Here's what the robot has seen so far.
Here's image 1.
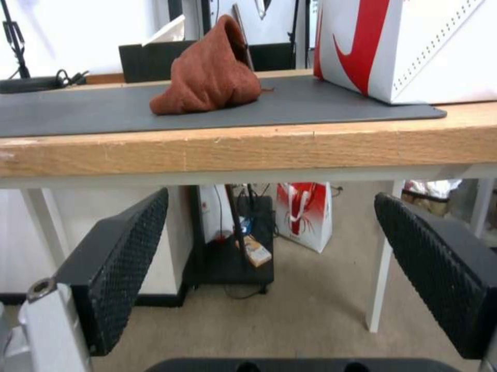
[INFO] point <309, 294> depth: 116.3 cm
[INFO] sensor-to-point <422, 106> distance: 23.6 cm
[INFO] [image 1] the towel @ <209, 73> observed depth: 26.9 cm
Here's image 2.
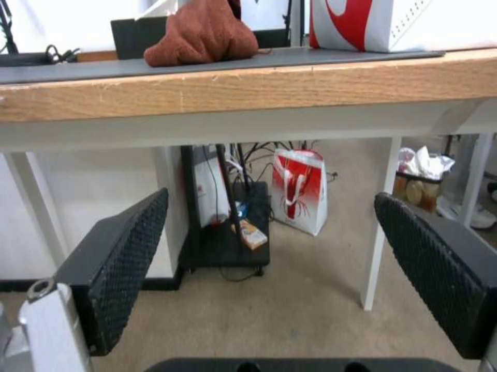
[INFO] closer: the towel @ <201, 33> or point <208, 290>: The towel @ <201, 33>
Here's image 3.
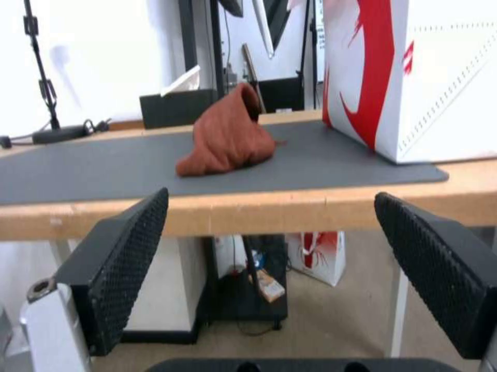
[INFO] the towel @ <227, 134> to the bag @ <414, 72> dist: 19.8 cm
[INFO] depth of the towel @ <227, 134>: 30.3 cm
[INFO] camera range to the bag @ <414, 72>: 24.1 cm
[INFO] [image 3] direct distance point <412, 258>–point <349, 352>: 111.9 cm
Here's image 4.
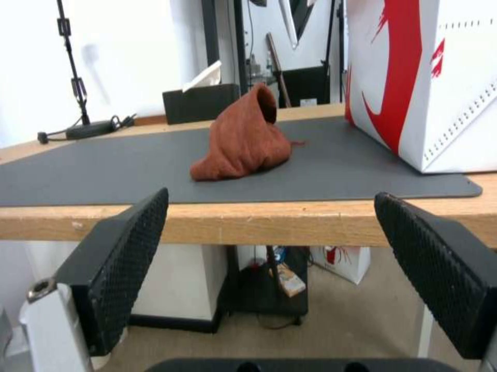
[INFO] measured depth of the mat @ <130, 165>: 41.1 cm
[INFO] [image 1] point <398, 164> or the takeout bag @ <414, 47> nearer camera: Point <398, 164>
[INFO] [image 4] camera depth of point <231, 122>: 32.4 cm
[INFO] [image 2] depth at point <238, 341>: 94.9 cm
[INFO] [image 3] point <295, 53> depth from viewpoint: 272.4 cm
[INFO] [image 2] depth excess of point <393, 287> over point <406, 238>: 98.4 cm
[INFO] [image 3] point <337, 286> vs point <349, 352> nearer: Point <349, 352>
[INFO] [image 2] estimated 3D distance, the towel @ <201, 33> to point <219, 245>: 104.3 cm
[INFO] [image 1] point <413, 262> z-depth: 9.8 cm
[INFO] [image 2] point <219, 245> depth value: 124.1 cm
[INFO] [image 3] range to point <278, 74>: 280.3 cm
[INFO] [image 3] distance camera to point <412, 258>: 9.7 cm
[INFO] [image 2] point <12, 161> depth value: 91.0 cm
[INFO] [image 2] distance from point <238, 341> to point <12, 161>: 96.4 cm
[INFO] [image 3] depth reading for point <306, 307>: 126.0 cm
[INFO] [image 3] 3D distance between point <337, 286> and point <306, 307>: 21.7 cm
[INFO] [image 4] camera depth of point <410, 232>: 9.7 cm
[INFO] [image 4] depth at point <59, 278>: 6.7 cm
